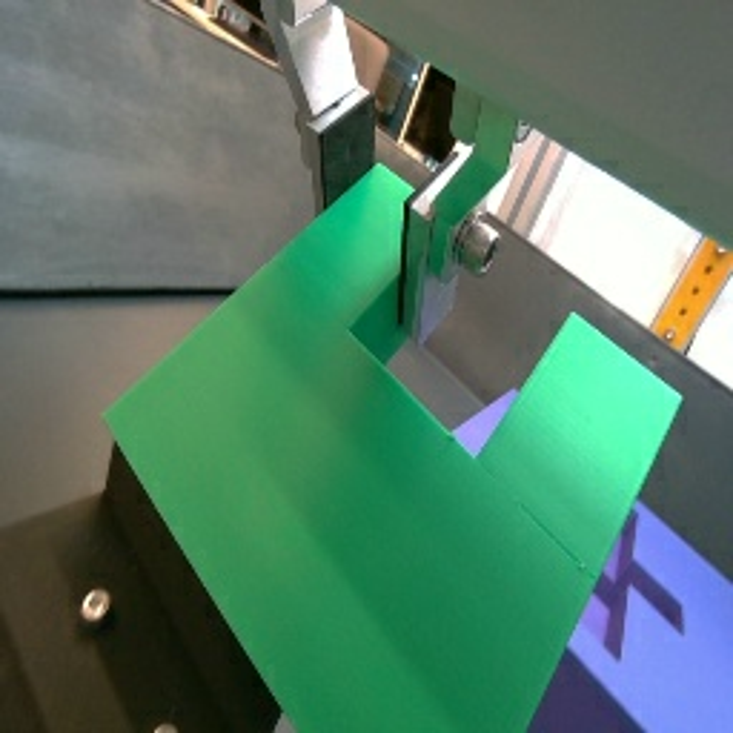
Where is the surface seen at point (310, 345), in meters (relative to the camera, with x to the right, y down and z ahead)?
(-0.012, -0.004, 0.116)

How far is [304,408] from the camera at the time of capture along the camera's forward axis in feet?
0.354

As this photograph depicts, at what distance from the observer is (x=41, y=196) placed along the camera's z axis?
30.7 cm

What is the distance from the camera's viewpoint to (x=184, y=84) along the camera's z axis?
422mm

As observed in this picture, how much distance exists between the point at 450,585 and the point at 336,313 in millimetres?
59

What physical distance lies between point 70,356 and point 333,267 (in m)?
0.232

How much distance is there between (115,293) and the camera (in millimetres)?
347

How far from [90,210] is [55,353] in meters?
0.100

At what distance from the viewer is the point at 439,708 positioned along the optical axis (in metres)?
0.081

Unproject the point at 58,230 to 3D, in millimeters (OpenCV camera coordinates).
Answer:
(-212, -72, 313)

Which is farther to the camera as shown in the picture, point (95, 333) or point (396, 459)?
point (95, 333)

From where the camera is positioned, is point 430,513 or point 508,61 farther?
point 430,513

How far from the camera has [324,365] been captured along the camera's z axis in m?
0.113

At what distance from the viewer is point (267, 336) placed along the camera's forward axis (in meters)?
0.117

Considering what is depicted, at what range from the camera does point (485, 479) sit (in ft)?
0.328

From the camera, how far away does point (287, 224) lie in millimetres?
508

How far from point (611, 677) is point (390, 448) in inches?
7.52

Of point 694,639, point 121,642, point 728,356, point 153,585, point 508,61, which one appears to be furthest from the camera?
point 728,356

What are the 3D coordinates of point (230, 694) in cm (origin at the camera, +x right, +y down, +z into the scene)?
(-5.0, 9.6, 17.3)

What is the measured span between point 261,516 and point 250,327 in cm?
4.0

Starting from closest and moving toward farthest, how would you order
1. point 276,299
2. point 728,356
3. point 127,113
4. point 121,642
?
point 276,299
point 121,642
point 127,113
point 728,356

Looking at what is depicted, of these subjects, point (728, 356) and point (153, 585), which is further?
point (728, 356)

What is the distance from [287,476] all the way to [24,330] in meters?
0.263
